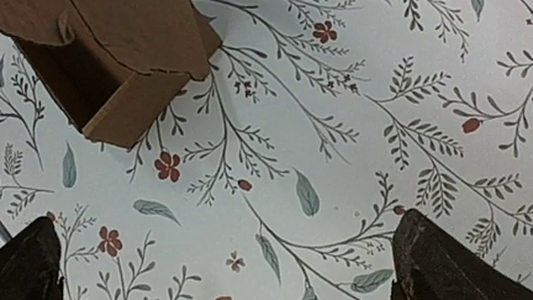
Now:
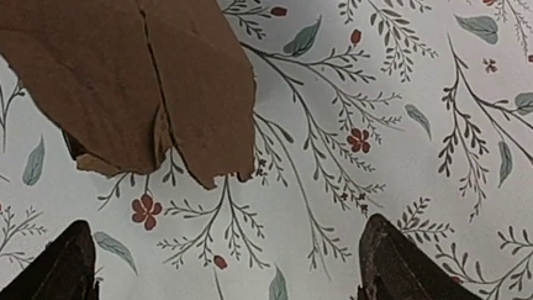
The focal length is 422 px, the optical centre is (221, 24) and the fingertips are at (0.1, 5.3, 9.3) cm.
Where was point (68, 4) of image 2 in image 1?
out of view
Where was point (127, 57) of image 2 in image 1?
out of view
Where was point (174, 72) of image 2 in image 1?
out of view
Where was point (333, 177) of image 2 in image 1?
[314, 71]
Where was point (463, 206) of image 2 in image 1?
[449, 51]
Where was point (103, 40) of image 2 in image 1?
out of view
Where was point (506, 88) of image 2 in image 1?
out of view
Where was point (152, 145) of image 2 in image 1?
[58, 29]
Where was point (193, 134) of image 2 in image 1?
[121, 40]
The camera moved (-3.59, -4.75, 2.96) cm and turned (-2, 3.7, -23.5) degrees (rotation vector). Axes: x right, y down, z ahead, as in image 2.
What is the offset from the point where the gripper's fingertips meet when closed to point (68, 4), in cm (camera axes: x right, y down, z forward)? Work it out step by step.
Same point in image 1: out of view, so can't triangulate
Depth ≈ 8.1 cm
Right of the camera ≈ -3.1 cm
Down from the camera ≈ -0.4 cm
Offset = (right, down, depth) - fingertips = (-3.1, -0.4, 8.1) - (0.1, 5.3, 9.3) = (-3.2, -5.7, -1.2) cm
Between the fingers? no
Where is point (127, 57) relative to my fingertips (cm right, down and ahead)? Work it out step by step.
Same point in image 1: out of view, so can't triangulate
Depth ≈ 9.3 cm
Right of the camera = (x - centre x) * depth / focal length = (127 - 221) * 9.3 / 422 = -2.1 cm
Down from the camera = (y - centre y) * depth / focal length = (57 - 24) * 9.3 / 422 = 0.7 cm
Offset = (right, down, depth) - fingertips = (-2.1, 0.7, 9.3) - (0.1, 5.3, 9.3) = (-2.2, -4.6, 0.0) cm
Between the fingers? no
